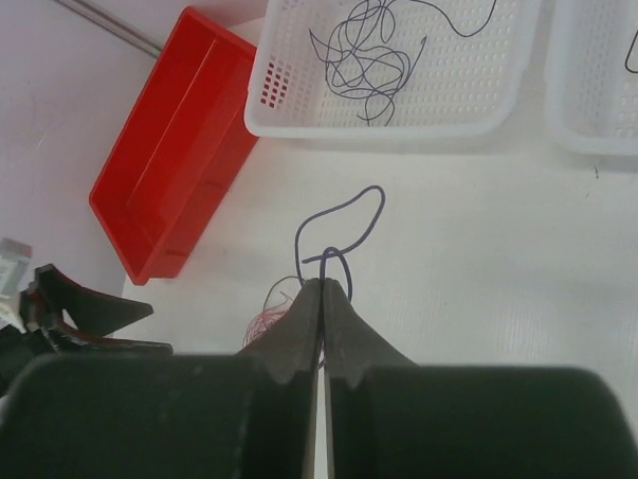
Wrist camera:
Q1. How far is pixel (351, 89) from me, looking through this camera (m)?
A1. The depth is 0.60 meters.

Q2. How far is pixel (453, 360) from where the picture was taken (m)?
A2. I'd say 0.46 meters.

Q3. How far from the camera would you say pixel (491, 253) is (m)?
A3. 0.46 meters.

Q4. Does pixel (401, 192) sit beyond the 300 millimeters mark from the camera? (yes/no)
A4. Yes

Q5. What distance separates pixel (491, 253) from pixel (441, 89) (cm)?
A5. approx 22 centimeters

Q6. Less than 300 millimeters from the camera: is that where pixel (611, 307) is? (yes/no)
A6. No

